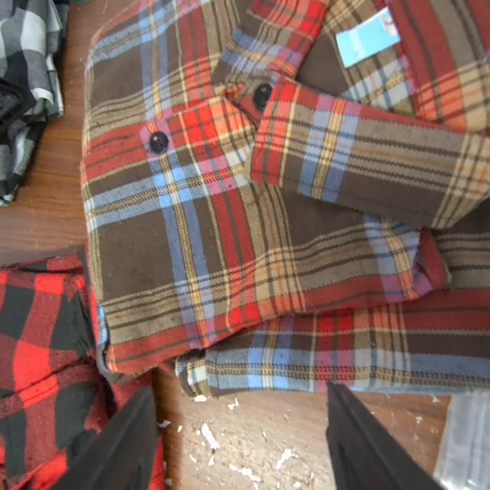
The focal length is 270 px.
Question: Along the gripper's forward direction, how far do the fingertips have left to the brown plaid shirt at (210, 211) in centimeters? Tell me briefly.
Answer: Close to 12 centimetres.

Question: right of the claw: the brown plaid shirt at (210, 211)?
Answer: No

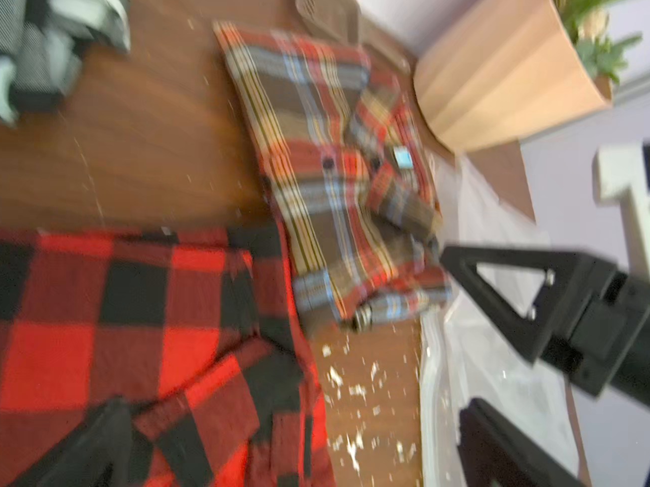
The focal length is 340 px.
Question: Along the gripper's forward direction, how far do the fingertips have left to the red-and-black check shirt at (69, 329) in centimeters? Tell me briefly.
Answer: Close to 7 centimetres.

Question: right of the claw: the red-and-black check shirt?
Answer: No

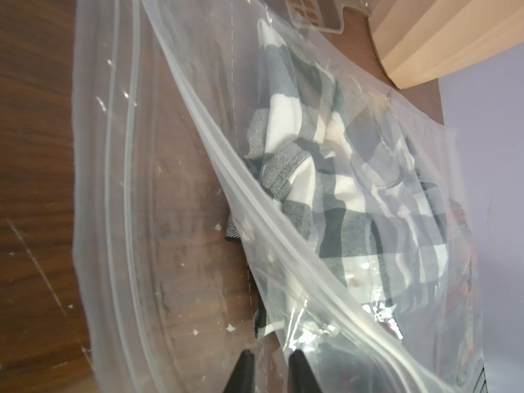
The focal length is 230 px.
Question: Along the gripper's forward direction, how far do the fingertips have left to the pot at (456, 35) in centimeters? Tell me briefly.
Answer: Close to 27 centimetres.

Question: right of the claw: the vacuum bag at (172, 178)?
Answer: No

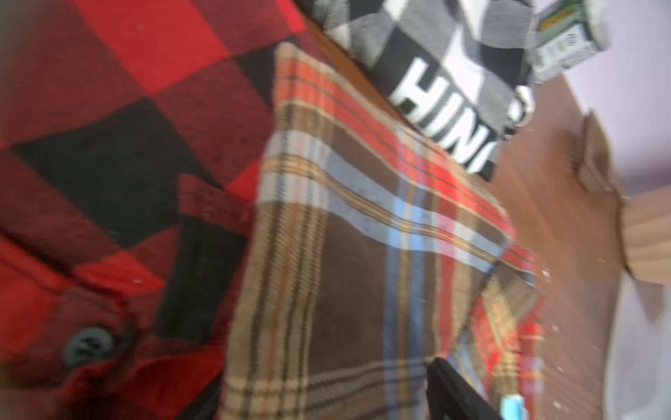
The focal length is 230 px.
Question: right of the claw: the red-black check shirt at (108, 127)?
Answer: No

